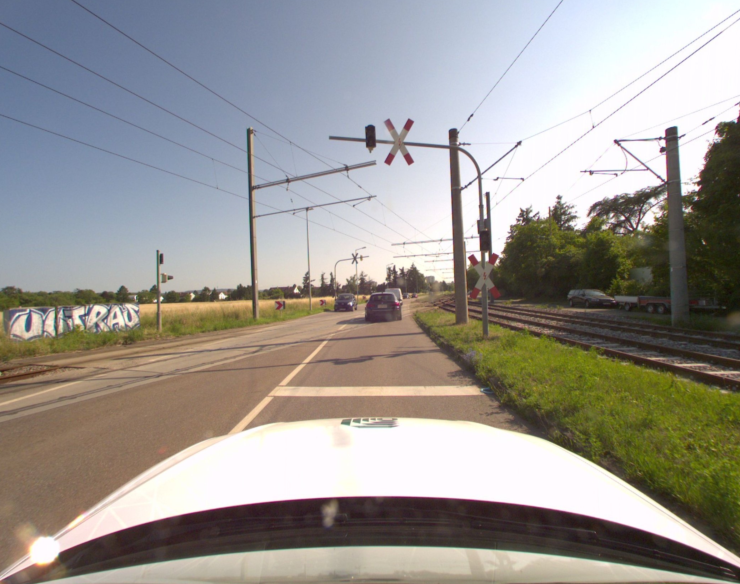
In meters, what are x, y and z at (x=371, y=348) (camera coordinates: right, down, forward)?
(0.02, 1.45, 9.12)

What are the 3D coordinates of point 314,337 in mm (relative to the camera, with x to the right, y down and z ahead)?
(-1824, 1458, 11314)

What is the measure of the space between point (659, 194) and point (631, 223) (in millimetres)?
4926

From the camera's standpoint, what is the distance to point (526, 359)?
5785 mm

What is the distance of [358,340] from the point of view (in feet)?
33.8

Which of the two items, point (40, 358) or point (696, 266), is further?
point (696, 266)

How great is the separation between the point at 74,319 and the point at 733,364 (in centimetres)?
1800

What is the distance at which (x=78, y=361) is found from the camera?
26.9 feet

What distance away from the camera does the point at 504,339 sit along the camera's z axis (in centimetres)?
793

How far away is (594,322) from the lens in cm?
1579

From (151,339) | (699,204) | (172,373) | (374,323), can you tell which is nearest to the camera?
(172,373)

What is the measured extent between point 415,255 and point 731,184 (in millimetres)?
27040

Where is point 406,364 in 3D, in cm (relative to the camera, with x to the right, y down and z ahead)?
(73, 146, 711)

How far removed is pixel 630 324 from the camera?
13.9m

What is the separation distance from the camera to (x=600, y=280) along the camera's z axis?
1192 inches

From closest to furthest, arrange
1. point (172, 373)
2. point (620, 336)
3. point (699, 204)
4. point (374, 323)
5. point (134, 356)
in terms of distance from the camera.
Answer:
point (172, 373) < point (134, 356) < point (620, 336) < point (374, 323) < point (699, 204)

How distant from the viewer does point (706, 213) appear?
19.9 m

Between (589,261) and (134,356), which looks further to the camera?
(589,261)

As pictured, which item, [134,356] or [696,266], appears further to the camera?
[696,266]

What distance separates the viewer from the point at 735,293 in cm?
1676

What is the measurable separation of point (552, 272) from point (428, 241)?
1429 cm

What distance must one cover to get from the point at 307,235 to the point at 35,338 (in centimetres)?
1989

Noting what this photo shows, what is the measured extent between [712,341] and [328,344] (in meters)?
9.93
